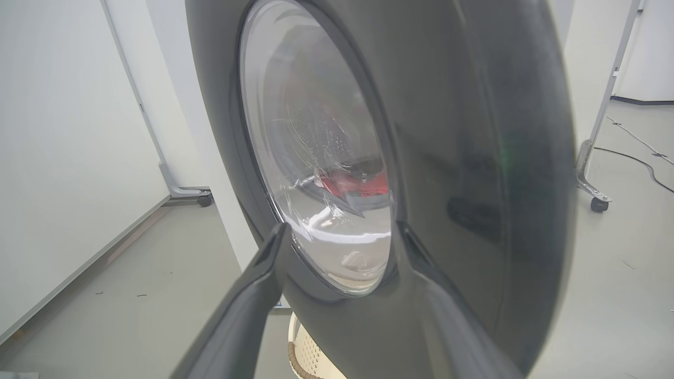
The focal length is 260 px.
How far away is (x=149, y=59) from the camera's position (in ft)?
3.296

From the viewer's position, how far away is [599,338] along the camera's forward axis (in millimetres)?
506

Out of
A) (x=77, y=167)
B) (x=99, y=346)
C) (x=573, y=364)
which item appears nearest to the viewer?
(x=573, y=364)

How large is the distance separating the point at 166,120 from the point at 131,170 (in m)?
0.266

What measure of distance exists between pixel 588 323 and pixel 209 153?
0.872 m

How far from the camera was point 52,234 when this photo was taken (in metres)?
0.770

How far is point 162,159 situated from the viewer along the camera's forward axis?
124.4 cm

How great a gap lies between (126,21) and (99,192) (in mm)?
663

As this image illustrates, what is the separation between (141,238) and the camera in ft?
3.425

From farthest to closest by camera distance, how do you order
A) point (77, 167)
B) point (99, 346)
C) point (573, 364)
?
point (77, 167)
point (99, 346)
point (573, 364)

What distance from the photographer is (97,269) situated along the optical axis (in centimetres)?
88.8

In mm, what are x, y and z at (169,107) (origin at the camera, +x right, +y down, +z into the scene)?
(-735, -412, 1108)

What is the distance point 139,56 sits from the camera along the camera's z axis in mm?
997

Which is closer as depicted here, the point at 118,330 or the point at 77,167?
the point at 118,330

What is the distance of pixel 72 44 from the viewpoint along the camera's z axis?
795 mm

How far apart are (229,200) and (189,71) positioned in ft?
0.778

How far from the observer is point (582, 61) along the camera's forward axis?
30.97 inches

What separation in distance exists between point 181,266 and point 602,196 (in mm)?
1509

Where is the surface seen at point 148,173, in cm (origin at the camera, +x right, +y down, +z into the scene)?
(-87.5, -12.6, 116.8)

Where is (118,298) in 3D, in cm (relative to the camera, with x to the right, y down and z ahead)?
(-67.3, 30.0, 76.2)

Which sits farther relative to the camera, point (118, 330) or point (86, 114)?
point (86, 114)

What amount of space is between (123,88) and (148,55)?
17.0cm

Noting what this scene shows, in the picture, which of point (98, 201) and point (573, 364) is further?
point (98, 201)
